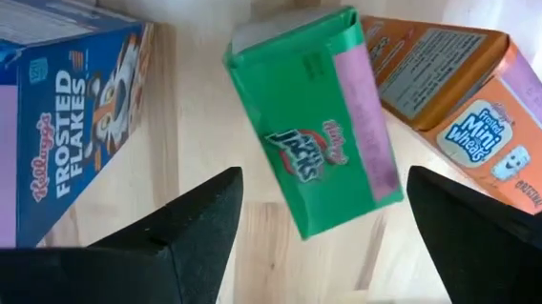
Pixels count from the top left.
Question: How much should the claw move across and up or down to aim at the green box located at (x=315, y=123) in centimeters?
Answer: Translate 0.7 centimeters left and 2.3 centimeters up.

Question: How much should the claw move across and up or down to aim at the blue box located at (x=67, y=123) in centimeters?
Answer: Translate 9.2 centimeters left and 2.0 centimeters up.

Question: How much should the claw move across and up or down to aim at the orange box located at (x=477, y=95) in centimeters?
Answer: Translate 4.8 centimeters right and 3.0 centimeters up.

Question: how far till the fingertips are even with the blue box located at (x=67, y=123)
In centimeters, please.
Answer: 0.6 centimeters along the approach axis.

